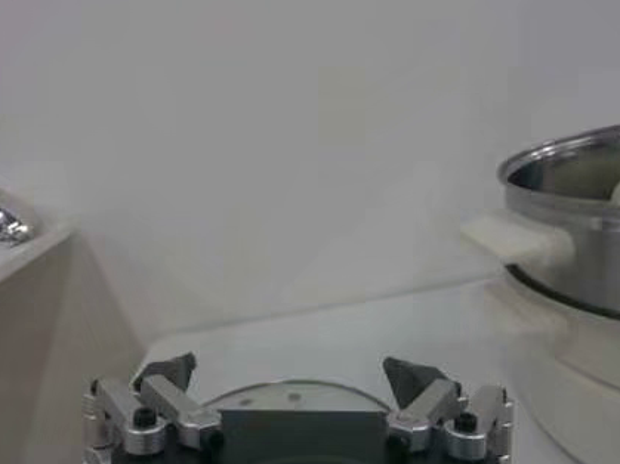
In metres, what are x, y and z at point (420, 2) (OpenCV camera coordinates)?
(0.136, -0.285, 0.621)

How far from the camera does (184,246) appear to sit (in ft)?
2.308

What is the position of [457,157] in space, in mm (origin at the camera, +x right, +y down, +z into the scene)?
(197, -100, 673)

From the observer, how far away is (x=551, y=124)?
2.170ft

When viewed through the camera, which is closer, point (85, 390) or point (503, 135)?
point (503, 135)

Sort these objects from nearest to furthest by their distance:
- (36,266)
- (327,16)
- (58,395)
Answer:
(327,16)
(36,266)
(58,395)

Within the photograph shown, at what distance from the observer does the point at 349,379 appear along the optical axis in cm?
55.6

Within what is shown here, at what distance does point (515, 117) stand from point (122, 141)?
0.529m

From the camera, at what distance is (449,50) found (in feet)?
2.087

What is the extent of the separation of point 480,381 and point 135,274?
1.613 ft

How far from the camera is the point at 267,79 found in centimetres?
64.3

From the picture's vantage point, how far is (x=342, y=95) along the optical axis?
2.130ft

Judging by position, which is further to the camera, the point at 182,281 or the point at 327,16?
the point at 182,281

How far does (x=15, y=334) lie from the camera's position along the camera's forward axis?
2.432 ft

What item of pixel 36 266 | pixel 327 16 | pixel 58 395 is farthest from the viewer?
pixel 58 395

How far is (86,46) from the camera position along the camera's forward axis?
2.067ft

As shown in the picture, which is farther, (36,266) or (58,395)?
(58,395)

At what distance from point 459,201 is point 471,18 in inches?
9.16

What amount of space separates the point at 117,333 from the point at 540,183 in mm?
618

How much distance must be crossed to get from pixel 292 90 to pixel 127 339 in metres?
0.452

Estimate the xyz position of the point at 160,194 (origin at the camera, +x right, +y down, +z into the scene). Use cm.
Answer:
(-21.4, -5.4, 68.2)

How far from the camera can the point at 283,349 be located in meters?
0.639
